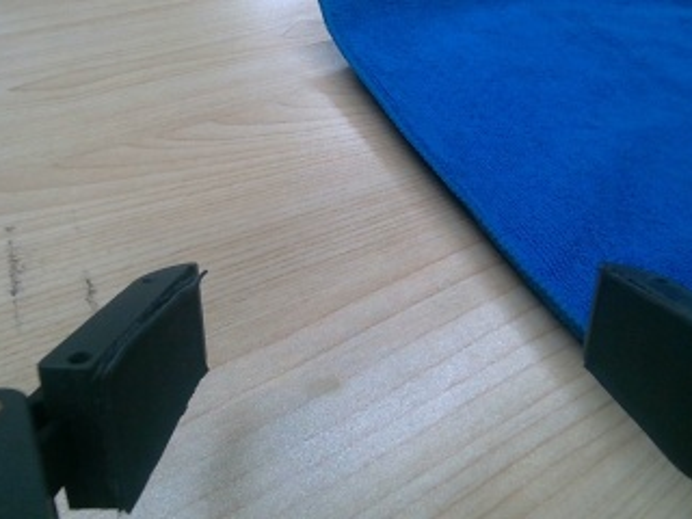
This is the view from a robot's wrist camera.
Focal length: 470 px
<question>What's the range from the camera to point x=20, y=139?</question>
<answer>around 0.184 metres</answer>
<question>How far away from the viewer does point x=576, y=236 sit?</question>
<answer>around 0.173 metres</answer>
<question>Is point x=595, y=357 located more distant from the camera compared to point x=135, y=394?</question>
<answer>yes</answer>
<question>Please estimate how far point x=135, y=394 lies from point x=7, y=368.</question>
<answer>around 0.089 metres</answer>
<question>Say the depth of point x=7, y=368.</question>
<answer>around 0.132 metres</answer>
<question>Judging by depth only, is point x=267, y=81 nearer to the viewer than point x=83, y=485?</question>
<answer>no</answer>
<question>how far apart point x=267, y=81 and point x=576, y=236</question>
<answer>around 0.149 metres</answer>
